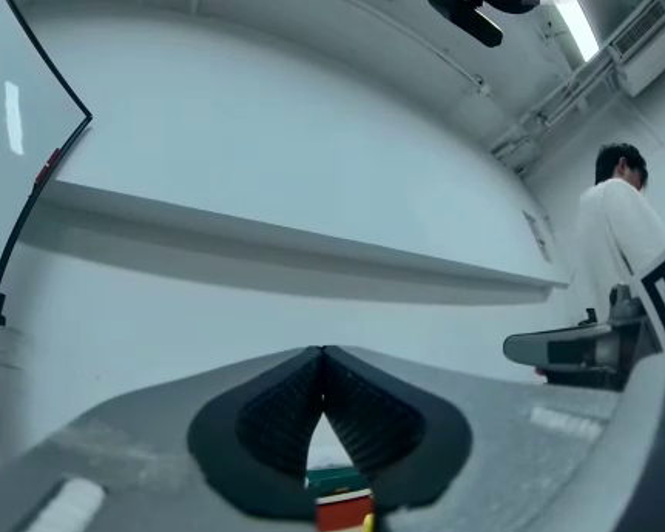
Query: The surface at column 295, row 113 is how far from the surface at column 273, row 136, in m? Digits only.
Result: 0.223
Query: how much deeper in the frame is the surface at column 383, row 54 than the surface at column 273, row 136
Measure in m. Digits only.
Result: 0.586
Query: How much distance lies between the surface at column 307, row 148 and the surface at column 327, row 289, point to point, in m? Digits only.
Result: 0.535
